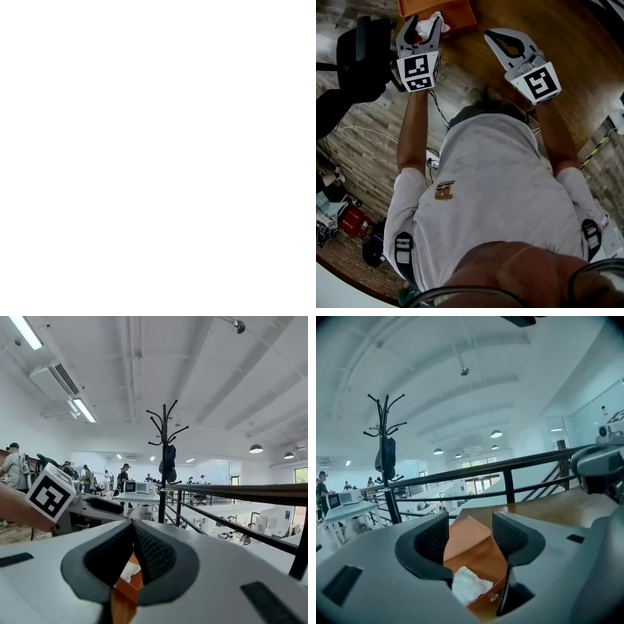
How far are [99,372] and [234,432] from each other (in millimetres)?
6281

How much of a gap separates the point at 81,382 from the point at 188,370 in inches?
115.82

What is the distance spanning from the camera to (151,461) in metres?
5.63

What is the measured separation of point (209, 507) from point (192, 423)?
362.8cm

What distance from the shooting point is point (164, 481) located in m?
0.94

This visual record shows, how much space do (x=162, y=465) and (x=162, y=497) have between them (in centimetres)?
26.0

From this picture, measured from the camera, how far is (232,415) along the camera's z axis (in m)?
4.05

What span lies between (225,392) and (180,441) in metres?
2.49

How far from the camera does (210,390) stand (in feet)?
10.00

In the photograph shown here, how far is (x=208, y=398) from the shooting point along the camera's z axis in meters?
3.43

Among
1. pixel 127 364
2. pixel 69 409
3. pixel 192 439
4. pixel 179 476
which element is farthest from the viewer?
pixel 179 476

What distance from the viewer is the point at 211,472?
6626 millimetres

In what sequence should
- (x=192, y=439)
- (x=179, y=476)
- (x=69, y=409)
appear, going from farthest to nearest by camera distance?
1. (x=179, y=476)
2. (x=192, y=439)
3. (x=69, y=409)

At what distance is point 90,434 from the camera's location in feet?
14.47

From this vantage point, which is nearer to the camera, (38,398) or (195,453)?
(38,398)

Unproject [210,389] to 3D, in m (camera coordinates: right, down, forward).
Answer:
(1.849, -2.441, 3.022)

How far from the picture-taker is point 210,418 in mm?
4511

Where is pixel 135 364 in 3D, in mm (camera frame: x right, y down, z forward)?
(-323, -2401, 2001)

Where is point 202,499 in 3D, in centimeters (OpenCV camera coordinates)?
(234.7, 138.8, 539.6)

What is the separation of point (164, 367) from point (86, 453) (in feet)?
15.08

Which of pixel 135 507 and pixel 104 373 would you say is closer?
pixel 104 373

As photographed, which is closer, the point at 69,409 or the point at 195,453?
the point at 69,409

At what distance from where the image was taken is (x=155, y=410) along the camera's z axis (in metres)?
4.08
